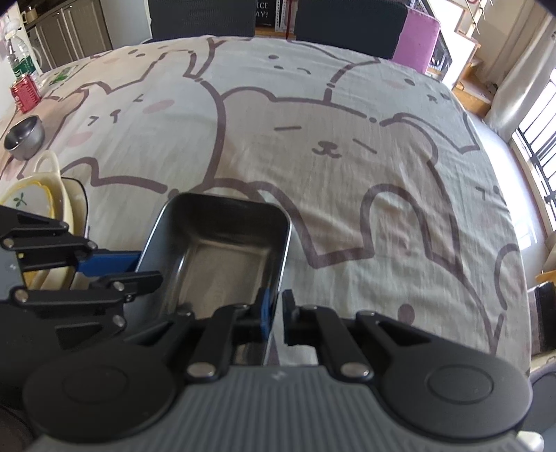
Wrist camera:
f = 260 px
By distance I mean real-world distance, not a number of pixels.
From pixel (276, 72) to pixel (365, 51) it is 67.5 centimeters.
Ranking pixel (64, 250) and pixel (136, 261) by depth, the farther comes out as pixel (136, 261).
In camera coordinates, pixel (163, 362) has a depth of 5.7 centimeters.
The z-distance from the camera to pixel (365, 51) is 77.5 centimeters.
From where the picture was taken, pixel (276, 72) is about 38.5 centimeters away.
